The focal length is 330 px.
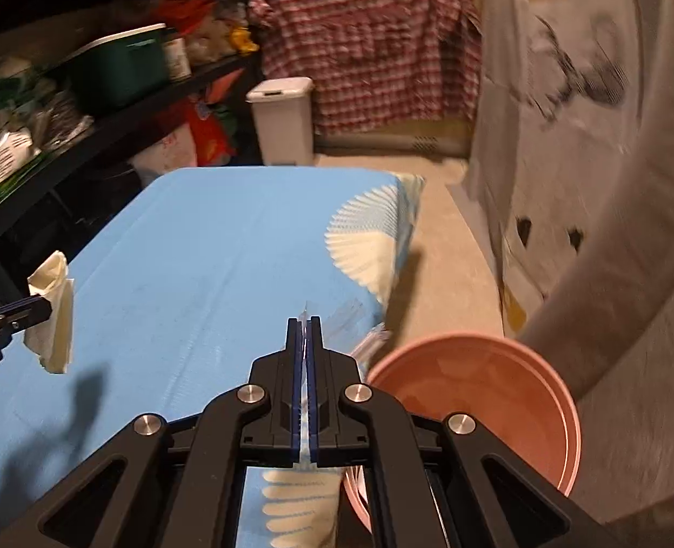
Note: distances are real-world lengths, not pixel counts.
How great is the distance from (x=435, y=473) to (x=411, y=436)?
0.049 ft

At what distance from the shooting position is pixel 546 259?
0.497 meters

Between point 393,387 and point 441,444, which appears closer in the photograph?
point 441,444

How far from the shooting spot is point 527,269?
0.568 metres

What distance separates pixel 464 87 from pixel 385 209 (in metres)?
0.848

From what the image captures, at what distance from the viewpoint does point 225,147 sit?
1.005 metres

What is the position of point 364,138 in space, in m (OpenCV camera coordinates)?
(0.120, -0.553, 1.288)

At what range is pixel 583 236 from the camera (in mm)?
385

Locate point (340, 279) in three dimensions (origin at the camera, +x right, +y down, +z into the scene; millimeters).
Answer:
(4, 7, 370)

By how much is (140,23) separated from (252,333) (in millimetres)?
869

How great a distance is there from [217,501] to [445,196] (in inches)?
45.04

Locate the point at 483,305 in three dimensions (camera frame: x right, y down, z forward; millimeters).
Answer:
(348, 78, 732)

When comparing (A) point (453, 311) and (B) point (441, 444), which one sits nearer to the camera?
(B) point (441, 444)

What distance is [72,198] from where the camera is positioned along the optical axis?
547 mm

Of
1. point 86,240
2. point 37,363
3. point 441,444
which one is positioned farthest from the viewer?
point 86,240

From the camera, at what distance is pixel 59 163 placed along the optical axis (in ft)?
1.194

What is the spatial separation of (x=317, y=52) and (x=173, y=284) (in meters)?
1.039

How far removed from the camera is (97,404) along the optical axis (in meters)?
0.250

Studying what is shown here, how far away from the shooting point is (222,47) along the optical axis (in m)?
0.932

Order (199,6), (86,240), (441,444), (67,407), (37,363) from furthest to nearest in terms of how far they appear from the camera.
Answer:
(199,6) > (86,240) > (37,363) > (67,407) > (441,444)

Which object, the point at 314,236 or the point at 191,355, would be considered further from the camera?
the point at 314,236

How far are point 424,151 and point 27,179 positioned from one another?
1.338m

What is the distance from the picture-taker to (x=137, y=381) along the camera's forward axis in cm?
27.6
